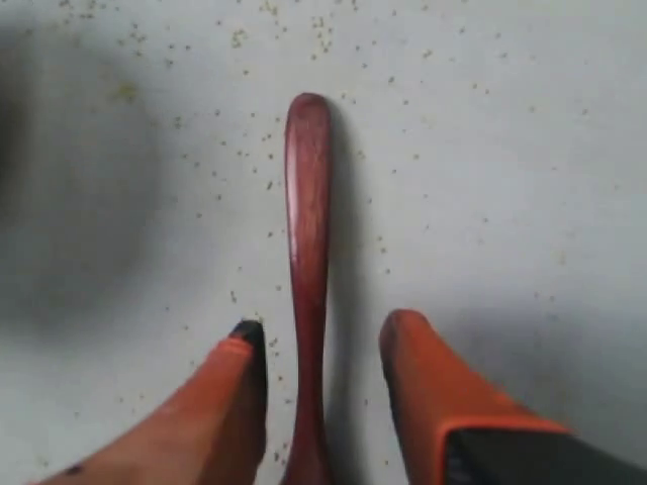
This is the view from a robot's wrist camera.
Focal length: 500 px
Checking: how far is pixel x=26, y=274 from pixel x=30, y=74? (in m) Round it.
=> The vector from pixel x=26, y=274 to pixel x=30, y=74 has a length of 0.07 meters.
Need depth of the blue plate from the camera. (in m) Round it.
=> I can't answer that: there isn't a blue plate in the photo.
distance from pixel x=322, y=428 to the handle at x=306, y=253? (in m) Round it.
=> Between pixel x=322, y=428 and the handle at x=306, y=253, the distance is 0.06 meters.
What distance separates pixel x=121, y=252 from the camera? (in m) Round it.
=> The picture puts pixel x=121, y=252 at a depth of 0.17 meters.
